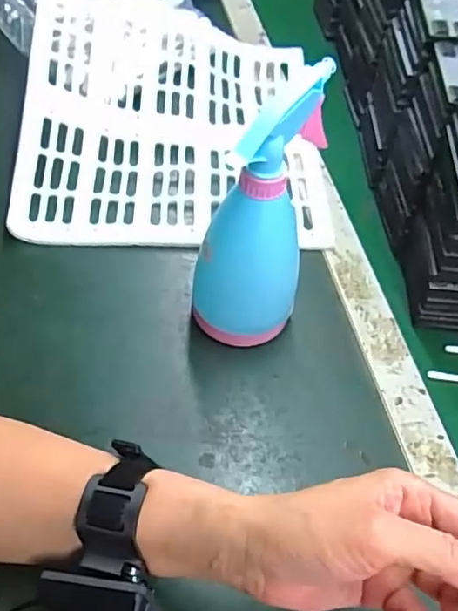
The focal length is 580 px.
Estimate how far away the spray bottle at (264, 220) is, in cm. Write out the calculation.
Opposite edges: (307, 68), (260, 345)
Physical span ≈ 20.4 cm
Span in pixels = √((307 - 260)² + (345 - 68)²) = 281 px
Distance from the camera = focal length · physical span / span in pixels = 580 · 20.4 / 281 = 42.1 cm
